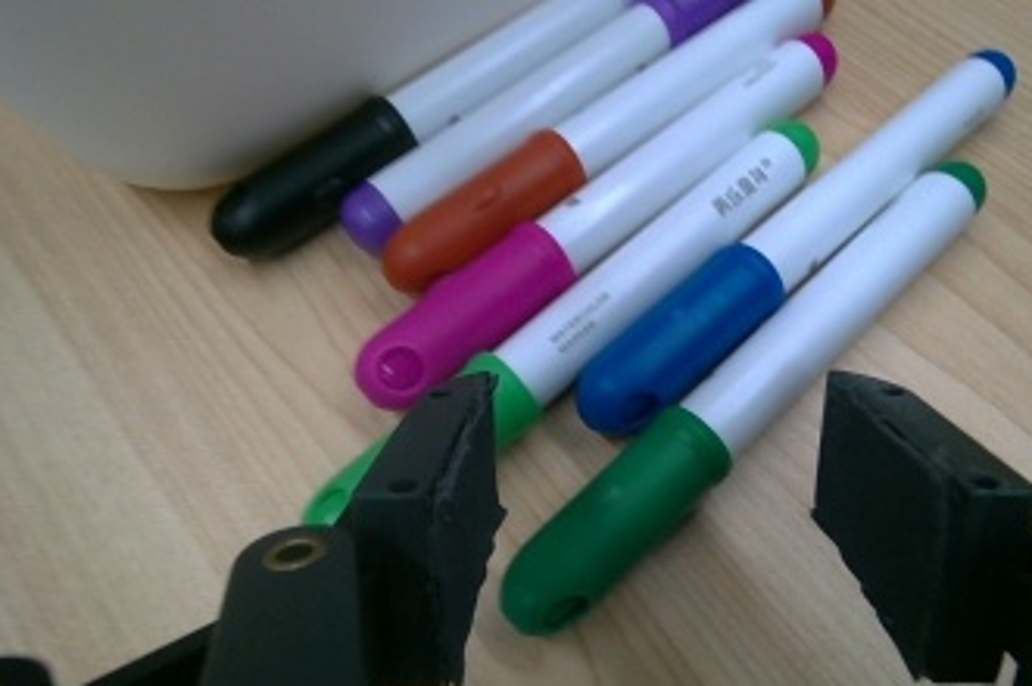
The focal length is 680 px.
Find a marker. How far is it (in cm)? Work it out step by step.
Location: (637, 503)
Opposite edges: (717, 368), (769, 422)
Apparent size = sqrt((769 - 717)^2 + (422 - 368)^2) = 75 px
Actual size ≈ 1.4 cm
Distance = focal length * actual size / apparent size = 680 * 1.4 / 75 = 12.7 cm
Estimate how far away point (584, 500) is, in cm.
11.9
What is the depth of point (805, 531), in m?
0.13
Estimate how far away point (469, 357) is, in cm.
13.1
